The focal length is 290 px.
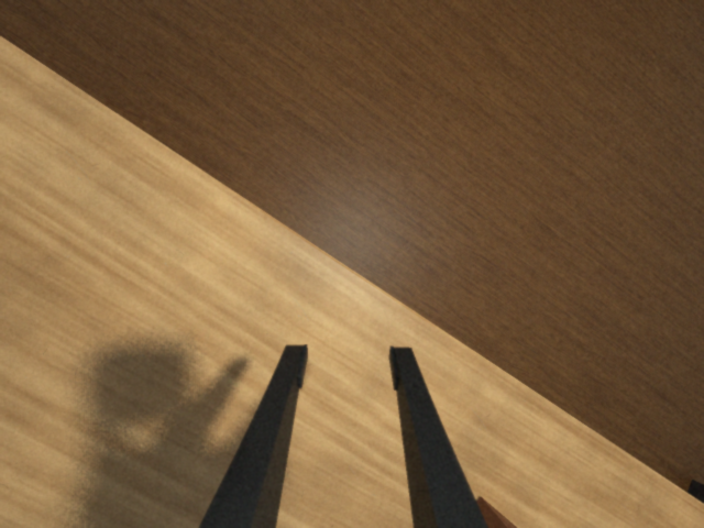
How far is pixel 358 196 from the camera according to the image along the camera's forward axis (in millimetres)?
1094

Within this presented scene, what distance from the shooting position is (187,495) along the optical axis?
0.189 metres

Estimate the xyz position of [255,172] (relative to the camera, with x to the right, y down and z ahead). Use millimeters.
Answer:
(-339, -324, 1031)

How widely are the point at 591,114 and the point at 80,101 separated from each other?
1771 mm

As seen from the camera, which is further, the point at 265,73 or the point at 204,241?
the point at 265,73

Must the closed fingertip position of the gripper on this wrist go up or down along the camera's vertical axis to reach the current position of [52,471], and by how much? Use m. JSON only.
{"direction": "down", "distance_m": 0.091}

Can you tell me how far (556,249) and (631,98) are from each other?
839 millimetres

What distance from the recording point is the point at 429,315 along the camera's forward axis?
1120 millimetres

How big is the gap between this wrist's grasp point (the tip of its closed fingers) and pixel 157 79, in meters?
1.273

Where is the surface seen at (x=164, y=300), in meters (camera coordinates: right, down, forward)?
(-0.124, 0.024, 0.193)

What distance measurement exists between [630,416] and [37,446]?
1.851m

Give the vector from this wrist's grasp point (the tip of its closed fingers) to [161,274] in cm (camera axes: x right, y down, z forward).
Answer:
(-12.5, -2.8, 7.7)

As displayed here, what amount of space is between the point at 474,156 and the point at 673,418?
1469mm

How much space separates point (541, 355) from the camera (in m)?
1.200

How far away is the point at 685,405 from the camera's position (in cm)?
132.1

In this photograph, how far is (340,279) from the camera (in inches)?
8.45

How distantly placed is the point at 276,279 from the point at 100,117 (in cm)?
15.6

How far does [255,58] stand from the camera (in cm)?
105.2

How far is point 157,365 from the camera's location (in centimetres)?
19.0

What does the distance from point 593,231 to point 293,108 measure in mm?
1358

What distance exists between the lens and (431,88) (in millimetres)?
1174

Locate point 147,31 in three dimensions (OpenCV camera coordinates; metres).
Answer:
(-0.692, -0.788, 0.991)

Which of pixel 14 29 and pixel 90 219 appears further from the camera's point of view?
pixel 14 29
